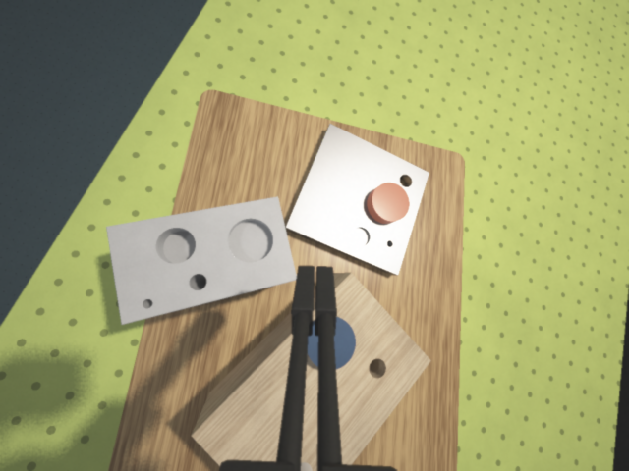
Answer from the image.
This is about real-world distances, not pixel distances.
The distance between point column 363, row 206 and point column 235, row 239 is 14.7 cm.
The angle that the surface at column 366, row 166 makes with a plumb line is 90 degrees.
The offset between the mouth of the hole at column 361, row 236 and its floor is 0.6 cm.
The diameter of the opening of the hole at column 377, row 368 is 1.5 cm.
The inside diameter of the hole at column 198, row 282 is 1.2 cm.
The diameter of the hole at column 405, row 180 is 1.7 cm.
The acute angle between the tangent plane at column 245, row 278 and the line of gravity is 90 degrees.
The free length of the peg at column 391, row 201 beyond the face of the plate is 1.4 cm.
